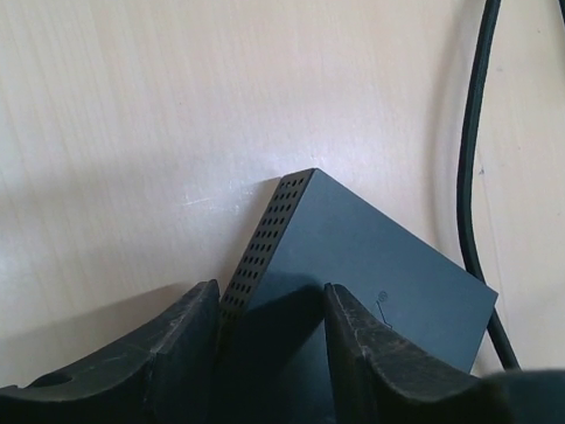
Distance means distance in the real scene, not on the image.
Distance of the spot at pixel 67,321 relative to the spot at pixel 386,386? A rough figure will do.
Answer: 112 millimetres
What's the camera's distance to the spot at pixel 85,284? A rough figure will do.
Answer: 142 millimetres
Need to know the nearer one: the spot at pixel 290,240 or the spot at pixel 386,386.
Answer: the spot at pixel 386,386
Estimate the extra distance from the camera to the spot at pixel 375,63 compared with the spot at pixel 67,321. A rough figure will do.
Answer: 54 millimetres
Camera-to-spot at pixel 155,49 range? A rough figure will do.
Answer: 155 millimetres
How far does the spot at pixel 262,51 lie from the point of view of this shot? A rough figure will do.
Answer: 171 millimetres
What distance separates the spot at pixel 375,63 from the spot at pixel 262,51? A rough figure will do.
Answer: 51 millimetres
